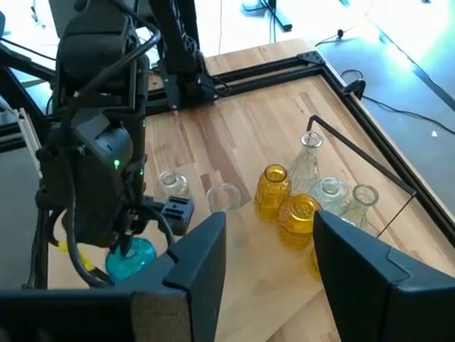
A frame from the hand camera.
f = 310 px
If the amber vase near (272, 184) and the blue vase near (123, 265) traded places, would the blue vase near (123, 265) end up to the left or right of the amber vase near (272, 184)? right
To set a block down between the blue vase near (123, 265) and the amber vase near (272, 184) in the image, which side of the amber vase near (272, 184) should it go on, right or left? left
